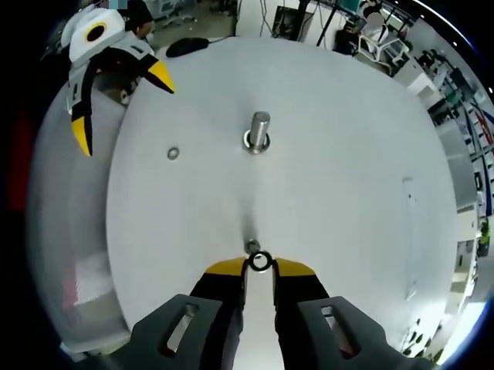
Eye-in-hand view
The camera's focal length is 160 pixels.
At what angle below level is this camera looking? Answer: 75 deg.
